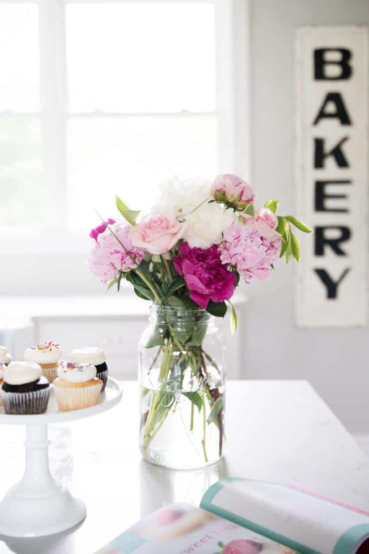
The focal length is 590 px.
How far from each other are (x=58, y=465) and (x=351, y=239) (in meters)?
2.17

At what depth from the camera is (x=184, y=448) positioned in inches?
40.2

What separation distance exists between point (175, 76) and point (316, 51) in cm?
71

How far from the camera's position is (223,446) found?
1063 mm

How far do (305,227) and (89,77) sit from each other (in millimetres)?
2297

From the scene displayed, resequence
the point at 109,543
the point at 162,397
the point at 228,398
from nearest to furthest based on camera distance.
1. the point at 109,543
2. the point at 162,397
3. the point at 228,398

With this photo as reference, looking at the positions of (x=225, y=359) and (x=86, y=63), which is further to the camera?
(x=86, y=63)

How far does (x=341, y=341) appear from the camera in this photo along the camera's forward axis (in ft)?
9.75

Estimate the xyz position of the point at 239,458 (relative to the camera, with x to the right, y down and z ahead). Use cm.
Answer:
(10, 33, 109)

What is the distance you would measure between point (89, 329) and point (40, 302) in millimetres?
402

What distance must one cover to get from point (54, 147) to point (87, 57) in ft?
1.60

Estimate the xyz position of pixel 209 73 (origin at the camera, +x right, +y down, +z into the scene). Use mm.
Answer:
(129, -1042, 3039)

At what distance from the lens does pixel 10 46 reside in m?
3.01

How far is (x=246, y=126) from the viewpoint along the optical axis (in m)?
2.86

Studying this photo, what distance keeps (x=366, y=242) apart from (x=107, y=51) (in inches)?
63.7

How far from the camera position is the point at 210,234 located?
91 cm

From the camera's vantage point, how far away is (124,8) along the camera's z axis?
9.82ft

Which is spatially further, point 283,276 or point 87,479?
point 283,276

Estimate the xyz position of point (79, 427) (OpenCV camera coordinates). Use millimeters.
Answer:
(-223, 319, 1261)

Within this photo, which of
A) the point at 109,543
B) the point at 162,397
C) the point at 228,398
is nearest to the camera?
the point at 109,543

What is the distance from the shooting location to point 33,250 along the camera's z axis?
304 centimetres

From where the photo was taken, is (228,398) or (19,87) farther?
(19,87)

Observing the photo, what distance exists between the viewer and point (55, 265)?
302 centimetres
